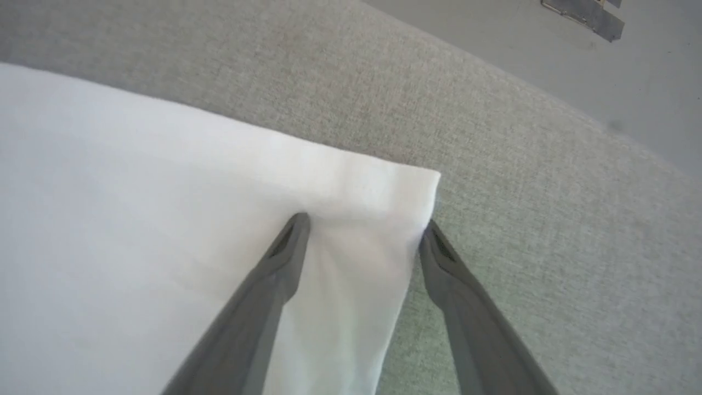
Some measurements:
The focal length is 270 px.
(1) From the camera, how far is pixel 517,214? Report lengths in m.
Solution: Its depth is about 0.11 meters.
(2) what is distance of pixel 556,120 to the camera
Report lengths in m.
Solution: 0.12 meters or so.
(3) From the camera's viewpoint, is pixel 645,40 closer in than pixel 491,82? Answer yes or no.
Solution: No.
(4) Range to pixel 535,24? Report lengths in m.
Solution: The camera is 0.46 meters from pixel 535,24.
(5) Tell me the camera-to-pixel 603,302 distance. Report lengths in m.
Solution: 0.11 meters.
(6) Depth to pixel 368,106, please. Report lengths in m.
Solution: The camera is 0.11 meters from pixel 368,106.
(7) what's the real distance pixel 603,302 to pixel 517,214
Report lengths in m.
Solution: Around 0.05 meters.
